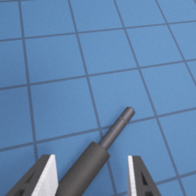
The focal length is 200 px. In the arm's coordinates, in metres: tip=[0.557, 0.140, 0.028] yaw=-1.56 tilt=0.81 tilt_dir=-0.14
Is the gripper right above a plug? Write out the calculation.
Plug: pixel (92, 159)
Where the gripper would land, going straight down: (91, 171)
Gap right in the image ≈ 0.001 m
Gap up in the image ≈ 0.005 m
Image right, in the arm's axes = (cos(yaw), sin(yaw)) = (cos(-1.56), sin(-1.56)) = (0.011, -1.000)
Image up, in the arm's axes = (-sin(yaw), cos(yaw)) = (1.000, 0.011)
Move = gap right * image right + gap up * image up = 0.001 * (0.011, -1.000) + 0.005 * (1.000, 0.011) = (0.005, -0.001) m
Goal = tip + move = (0.557, 0.140) + (0.005, -0.001) = (0.562, 0.139) m
Length of the move = sqrt(0.005^2 + (-0.001)^2) = 0.005 m
Lined up (within 0.02 m)? 0.005 < 0.02, so yes
